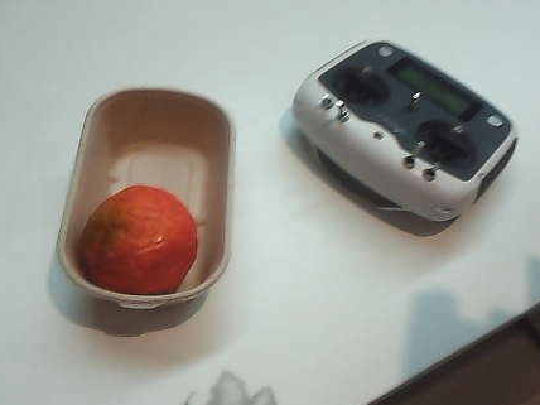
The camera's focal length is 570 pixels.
the spot at pixel (377, 32) camera distance ... 0.632 m
the spot at pixel (265, 352) camera distance ... 0.399 m
3D distance between the spot at pixel (237, 158) and the spot at pixel (140, 298) ... 0.181 m
depth of the spot at pixel (237, 158) ... 0.497 m
the spot at pixel (83, 134) distance from lens ... 0.425 m
distance from camera to the spot at pixel (138, 111) ... 0.464 m
the spot at pixel (140, 298) depth from viewpoint ... 0.354 m
